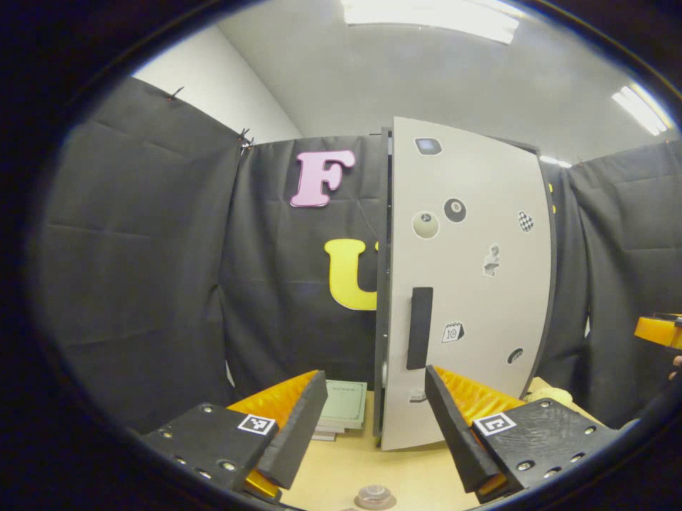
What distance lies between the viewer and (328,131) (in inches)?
96.16

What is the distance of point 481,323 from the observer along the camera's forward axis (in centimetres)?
36.2

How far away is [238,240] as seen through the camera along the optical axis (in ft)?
3.216

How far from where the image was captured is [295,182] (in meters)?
1.020

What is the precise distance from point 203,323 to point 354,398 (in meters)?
0.694

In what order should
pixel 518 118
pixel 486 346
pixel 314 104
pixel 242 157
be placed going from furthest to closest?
1. pixel 314 104
2. pixel 518 118
3. pixel 242 157
4. pixel 486 346

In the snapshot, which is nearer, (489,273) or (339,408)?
(489,273)

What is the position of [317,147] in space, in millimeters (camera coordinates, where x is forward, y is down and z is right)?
(1041, -627, -137)

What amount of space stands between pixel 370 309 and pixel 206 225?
0.831 meters

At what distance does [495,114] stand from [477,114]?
0.622 ft

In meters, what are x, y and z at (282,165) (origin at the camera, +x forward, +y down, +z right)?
(1.039, -0.509, -0.310)

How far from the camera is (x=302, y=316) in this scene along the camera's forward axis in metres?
0.916

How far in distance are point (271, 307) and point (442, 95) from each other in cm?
242.0

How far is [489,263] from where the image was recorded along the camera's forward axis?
14.36 inches

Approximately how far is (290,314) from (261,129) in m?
1.892

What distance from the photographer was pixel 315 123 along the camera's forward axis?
233.0cm

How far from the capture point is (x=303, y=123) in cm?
235.3

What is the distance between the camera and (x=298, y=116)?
2.220 m

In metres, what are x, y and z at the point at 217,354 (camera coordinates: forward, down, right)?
(0.816, 0.489, -0.576)

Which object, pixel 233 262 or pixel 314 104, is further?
pixel 314 104

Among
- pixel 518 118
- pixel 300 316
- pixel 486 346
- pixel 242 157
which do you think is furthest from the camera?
pixel 518 118

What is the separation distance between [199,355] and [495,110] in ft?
9.761

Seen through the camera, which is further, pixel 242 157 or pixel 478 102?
pixel 478 102
